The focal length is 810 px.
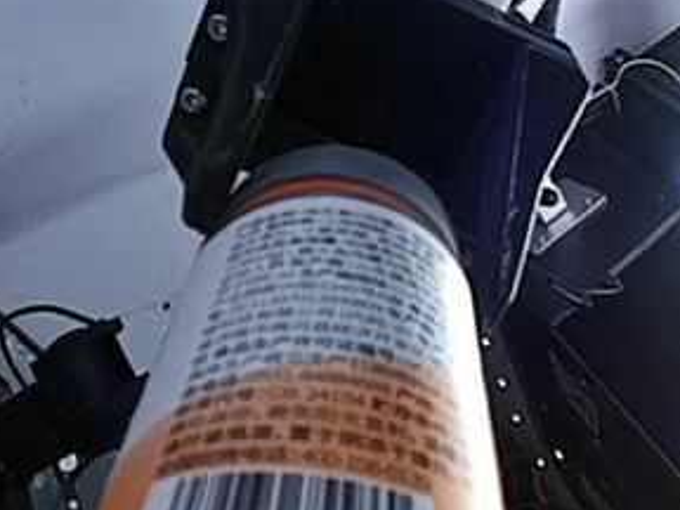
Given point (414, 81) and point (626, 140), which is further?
point (626, 140)

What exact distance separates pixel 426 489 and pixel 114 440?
50.4 centimetres

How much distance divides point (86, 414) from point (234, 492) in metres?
0.502

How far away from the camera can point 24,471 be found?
1.874 feet

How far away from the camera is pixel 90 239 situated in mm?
770

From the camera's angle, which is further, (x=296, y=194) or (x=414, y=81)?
(x=414, y=81)

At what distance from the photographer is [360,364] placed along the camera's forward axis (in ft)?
0.291

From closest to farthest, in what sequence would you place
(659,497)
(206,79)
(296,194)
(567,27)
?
(296,194) → (206,79) → (567,27) → (659,497)

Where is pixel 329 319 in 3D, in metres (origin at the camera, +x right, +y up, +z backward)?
(-0.001, -0.008, -0.095)

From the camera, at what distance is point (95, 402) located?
0.539m

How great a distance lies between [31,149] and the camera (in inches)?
26.89

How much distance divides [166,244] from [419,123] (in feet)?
2.064

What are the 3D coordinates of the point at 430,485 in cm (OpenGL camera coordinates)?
(0.9, -2.3, -7.8)

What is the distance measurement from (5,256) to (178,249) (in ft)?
0.582

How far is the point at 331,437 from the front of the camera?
79 mm

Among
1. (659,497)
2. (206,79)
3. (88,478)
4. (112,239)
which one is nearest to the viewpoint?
(206,79)

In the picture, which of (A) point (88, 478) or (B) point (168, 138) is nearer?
(B) point (168, 138)

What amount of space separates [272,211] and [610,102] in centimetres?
88.0

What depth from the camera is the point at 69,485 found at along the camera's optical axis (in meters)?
0.649

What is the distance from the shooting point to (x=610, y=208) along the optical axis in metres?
0.910

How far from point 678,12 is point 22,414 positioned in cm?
84.4

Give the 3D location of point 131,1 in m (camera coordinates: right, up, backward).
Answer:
(-0.173, 0.211, -0.638)

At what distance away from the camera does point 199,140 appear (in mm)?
190
